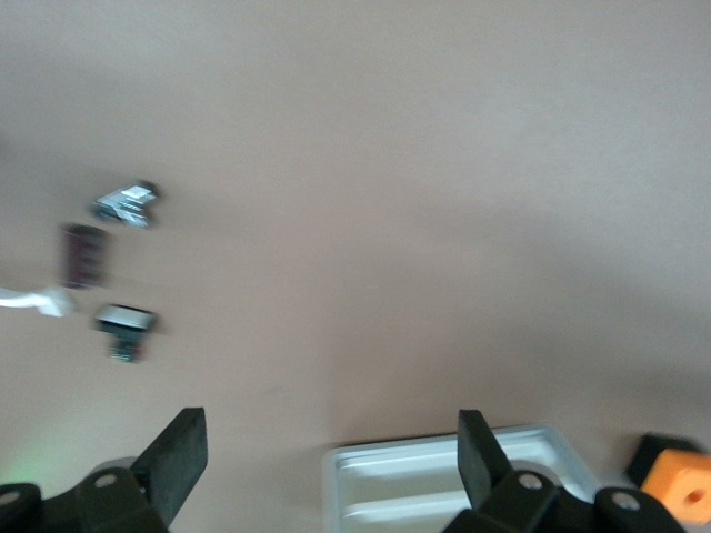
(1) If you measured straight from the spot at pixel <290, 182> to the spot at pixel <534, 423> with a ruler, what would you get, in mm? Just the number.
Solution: 429
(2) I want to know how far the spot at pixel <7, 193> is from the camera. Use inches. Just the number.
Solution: 16.6
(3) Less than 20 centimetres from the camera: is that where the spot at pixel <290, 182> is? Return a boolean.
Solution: false
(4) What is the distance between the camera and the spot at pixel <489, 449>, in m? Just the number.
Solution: 0.122
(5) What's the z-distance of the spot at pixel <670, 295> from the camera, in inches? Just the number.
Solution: 19.7
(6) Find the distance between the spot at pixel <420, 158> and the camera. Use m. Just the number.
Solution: 0.430
